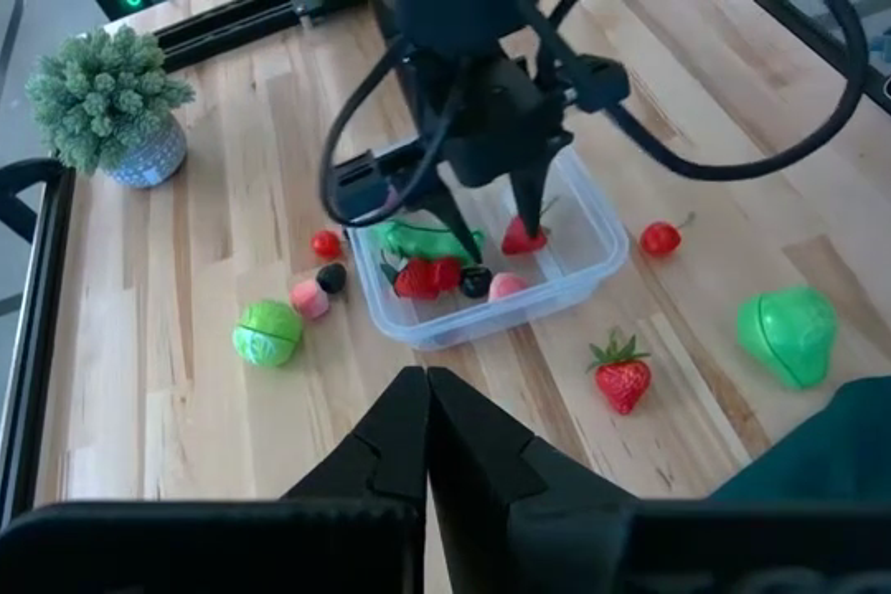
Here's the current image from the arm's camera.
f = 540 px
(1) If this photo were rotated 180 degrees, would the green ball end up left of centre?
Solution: no
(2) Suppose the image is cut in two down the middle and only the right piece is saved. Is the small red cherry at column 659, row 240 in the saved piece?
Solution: yes
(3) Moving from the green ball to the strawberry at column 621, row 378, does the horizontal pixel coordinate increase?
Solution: yes
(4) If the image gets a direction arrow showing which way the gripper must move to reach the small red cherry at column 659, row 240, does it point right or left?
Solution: right
